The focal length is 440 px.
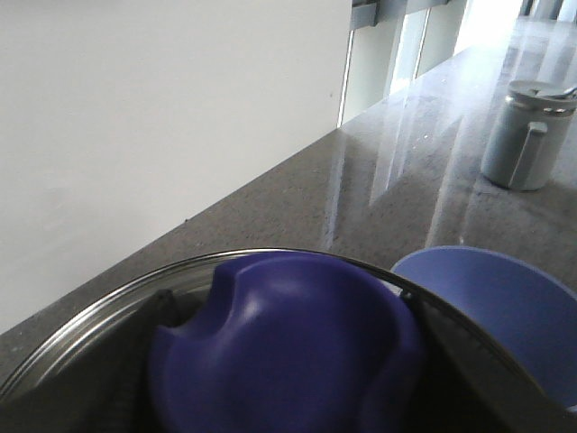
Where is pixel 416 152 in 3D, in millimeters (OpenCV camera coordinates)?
(196, -71, 688)

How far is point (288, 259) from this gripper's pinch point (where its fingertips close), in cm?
1.7

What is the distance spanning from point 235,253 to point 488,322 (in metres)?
0.26

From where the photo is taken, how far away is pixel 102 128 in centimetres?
35.8

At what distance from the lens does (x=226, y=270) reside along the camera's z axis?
0.389 ft

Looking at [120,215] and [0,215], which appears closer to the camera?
[0,215]

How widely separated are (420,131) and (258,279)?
69.6 centimetres

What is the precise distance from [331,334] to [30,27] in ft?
0.94

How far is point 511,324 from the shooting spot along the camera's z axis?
36.5cm

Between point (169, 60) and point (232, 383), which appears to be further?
point (169, 60)

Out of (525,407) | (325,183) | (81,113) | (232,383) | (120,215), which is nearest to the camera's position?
(525,407)

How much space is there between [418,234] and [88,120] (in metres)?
0.35

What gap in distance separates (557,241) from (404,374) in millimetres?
489

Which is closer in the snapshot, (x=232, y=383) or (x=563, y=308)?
(x=232, y=383)

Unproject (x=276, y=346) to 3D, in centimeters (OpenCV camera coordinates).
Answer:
(-0.3, 3.5, 10.6)

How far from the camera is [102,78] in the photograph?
0.34 metres

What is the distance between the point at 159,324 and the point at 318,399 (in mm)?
46

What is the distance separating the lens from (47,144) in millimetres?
324

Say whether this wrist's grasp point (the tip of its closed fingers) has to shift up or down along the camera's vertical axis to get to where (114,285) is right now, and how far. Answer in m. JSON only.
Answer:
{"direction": "down", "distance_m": 0.045}

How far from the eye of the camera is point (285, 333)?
0.11 metres

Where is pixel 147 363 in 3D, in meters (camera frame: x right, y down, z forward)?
(-0.029, 0.034, 0.093)

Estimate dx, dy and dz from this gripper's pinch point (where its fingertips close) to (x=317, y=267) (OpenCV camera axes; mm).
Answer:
(8, -15, 1)

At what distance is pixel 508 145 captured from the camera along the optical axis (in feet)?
1.89

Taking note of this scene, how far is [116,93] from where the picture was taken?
0.36 metres

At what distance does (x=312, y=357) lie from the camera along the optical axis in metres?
0.10

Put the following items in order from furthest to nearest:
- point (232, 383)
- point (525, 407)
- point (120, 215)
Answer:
point (120, 215) > point (232, 383) > point (525, 407)

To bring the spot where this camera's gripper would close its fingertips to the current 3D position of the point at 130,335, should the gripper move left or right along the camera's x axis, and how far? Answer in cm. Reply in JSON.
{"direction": "left", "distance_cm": 3.3}
